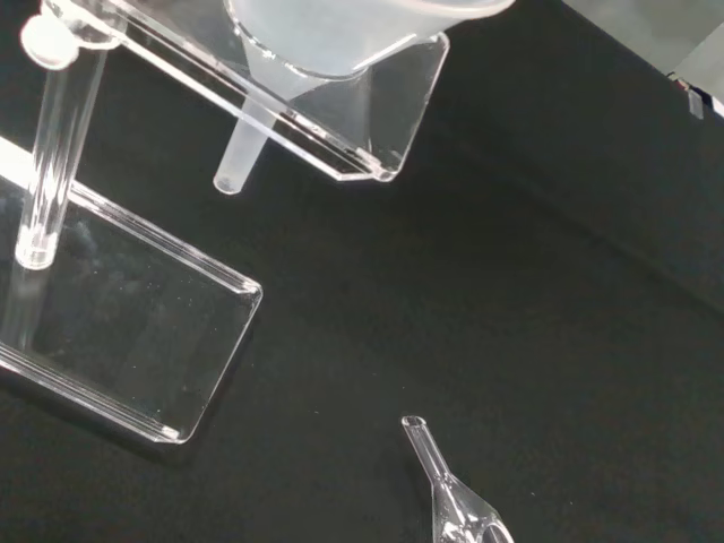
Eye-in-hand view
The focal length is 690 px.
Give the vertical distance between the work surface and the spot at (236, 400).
0.000 m
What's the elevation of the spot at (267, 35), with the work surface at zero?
0.195 m
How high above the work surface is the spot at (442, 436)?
0.000 m
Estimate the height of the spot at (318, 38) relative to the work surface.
0.206 m
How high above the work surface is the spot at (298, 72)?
0.188 m
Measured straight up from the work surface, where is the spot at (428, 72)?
0.186 m
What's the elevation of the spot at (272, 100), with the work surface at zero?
0.186 m
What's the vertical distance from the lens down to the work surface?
0.300 m
